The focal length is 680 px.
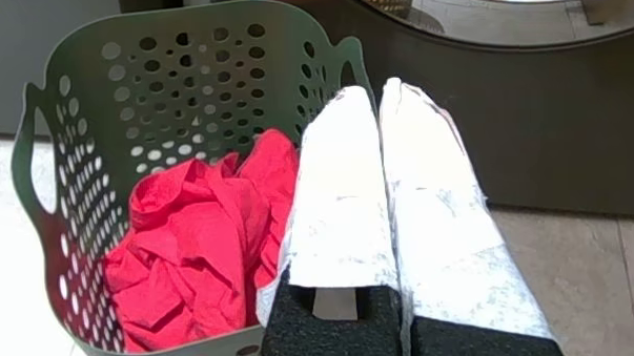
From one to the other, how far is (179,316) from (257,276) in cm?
8.2

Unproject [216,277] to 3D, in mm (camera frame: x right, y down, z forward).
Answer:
(-90, 87, 618)

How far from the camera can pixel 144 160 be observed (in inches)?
32.39

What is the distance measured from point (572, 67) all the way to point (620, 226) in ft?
0.99

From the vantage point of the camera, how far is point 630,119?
0.78m

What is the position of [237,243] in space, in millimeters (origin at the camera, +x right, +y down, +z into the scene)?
(-72, 56, 622)

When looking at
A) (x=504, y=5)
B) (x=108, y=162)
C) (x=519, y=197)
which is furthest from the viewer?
(x=519, y=197)

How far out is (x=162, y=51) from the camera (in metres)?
0.73

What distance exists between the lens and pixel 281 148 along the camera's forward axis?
2.434 feet

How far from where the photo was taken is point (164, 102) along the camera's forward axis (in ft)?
2.56

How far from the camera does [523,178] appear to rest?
2.869 ft

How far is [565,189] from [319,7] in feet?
1.34

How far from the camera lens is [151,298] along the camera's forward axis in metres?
0.66

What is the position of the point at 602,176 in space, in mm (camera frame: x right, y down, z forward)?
(356, -3, 860)

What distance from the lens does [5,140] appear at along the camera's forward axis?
0.97 metres

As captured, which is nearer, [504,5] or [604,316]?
[504,5]

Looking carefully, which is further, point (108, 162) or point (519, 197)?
point (519, 197)

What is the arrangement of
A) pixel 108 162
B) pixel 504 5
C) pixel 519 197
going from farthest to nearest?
pixel 519 197 > pixel 108 162 > pixel 504 5

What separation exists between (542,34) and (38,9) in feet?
1.83

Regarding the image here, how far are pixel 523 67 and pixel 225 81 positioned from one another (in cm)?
32.8

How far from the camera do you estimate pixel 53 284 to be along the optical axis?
0.50m

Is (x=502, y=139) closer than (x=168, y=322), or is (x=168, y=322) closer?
(x=168, y=322)

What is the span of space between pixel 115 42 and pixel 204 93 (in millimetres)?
122
